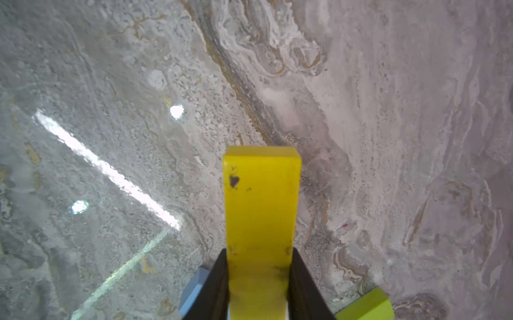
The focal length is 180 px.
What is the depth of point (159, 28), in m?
0.103
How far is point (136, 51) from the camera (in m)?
0.103
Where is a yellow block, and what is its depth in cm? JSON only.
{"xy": [260, 170], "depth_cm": 6.5}
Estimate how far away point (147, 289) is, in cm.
14.1
